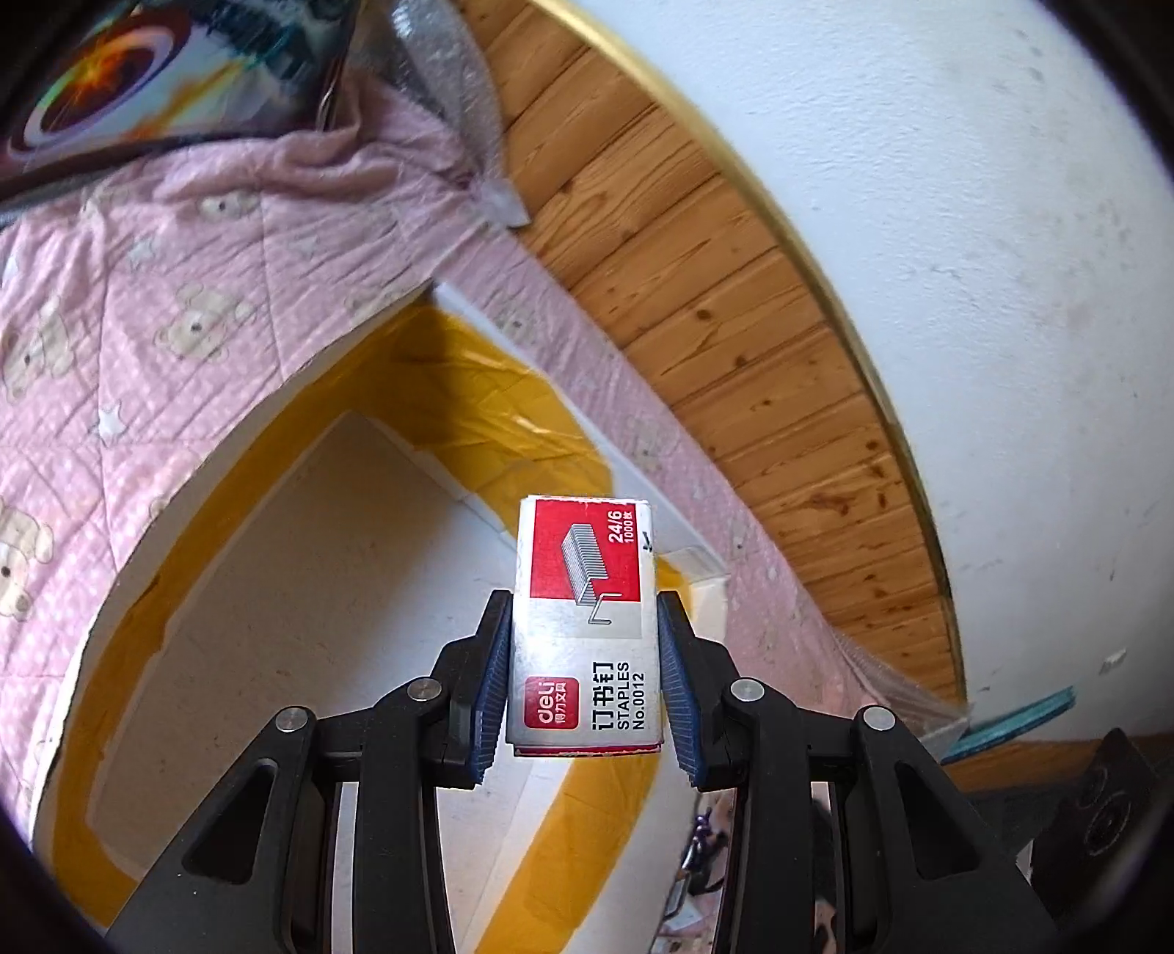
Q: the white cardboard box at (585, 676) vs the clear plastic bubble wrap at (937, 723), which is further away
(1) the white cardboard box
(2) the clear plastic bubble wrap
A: (2) the clear plastic bubble wrap
